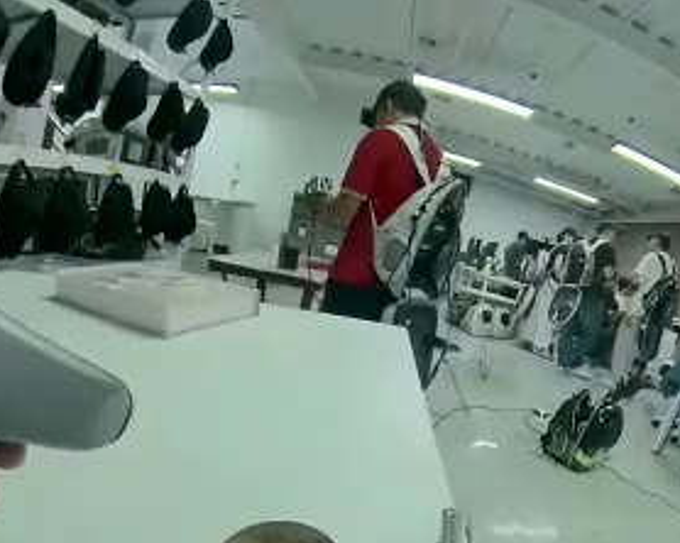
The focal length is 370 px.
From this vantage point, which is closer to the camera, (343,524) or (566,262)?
(343,524)

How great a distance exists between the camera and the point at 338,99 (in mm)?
4726

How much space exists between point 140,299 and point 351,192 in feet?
3.37

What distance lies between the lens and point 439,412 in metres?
2.01

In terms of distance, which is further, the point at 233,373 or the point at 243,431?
the point at 233,373

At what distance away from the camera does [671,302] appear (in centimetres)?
256.7

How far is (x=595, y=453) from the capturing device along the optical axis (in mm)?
1326

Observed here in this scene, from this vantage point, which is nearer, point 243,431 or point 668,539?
point 243,431

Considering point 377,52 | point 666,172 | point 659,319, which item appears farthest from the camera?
point 377,52

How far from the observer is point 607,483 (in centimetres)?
128.2

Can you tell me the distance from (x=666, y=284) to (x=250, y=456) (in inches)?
148.98

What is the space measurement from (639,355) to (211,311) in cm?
374.9

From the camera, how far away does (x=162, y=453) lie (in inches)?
8.42

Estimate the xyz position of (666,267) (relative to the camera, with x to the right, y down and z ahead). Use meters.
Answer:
(2.900, -0.228, 2.566)

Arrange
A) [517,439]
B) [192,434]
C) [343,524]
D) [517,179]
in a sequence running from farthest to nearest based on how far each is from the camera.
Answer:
[517,179] → [517,439] → [192,434] → [343,524]

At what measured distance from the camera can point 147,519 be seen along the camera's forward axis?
0.515 ft

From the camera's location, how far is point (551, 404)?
7.389 ft

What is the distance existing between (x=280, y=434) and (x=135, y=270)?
44.9 cm

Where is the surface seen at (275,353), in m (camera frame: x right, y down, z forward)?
(-0.074, 0.088, 0.420)

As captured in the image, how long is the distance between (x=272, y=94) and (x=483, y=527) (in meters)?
5.14

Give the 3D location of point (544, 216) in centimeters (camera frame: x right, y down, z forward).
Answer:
(268.4, -88.1, 460.8)

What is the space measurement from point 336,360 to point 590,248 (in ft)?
11.03

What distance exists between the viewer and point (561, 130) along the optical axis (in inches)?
148.39
